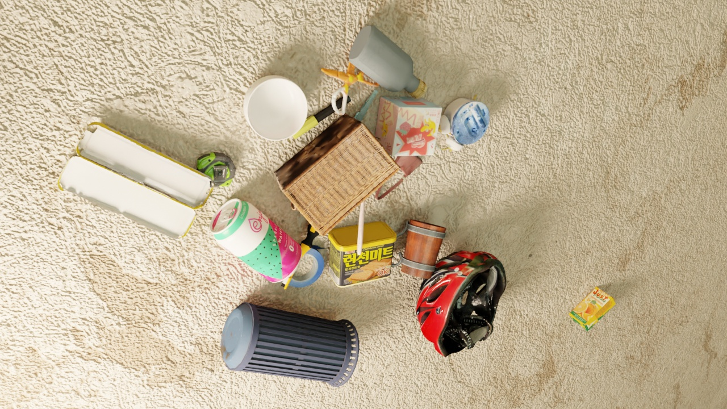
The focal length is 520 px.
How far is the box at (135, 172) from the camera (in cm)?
82.8
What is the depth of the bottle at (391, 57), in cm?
92.7
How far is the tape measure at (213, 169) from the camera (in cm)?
87.9
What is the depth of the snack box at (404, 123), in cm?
97.7
